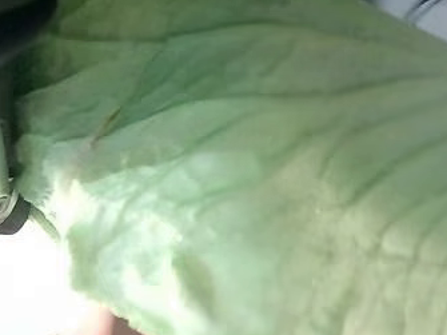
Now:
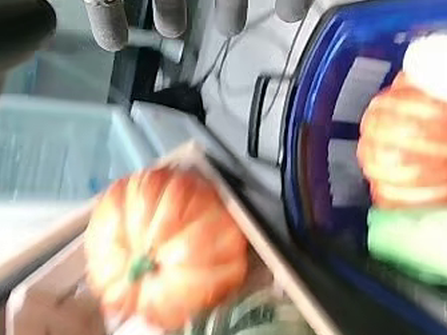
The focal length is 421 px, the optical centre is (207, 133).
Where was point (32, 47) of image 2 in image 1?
on the gripper
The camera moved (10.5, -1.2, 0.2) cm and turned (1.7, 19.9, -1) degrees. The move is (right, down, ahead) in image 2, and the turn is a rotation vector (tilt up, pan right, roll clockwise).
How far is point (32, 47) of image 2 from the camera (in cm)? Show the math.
In image 1: it moves with the camera, so can't triangulate
Depth ≈ 6.5 cm
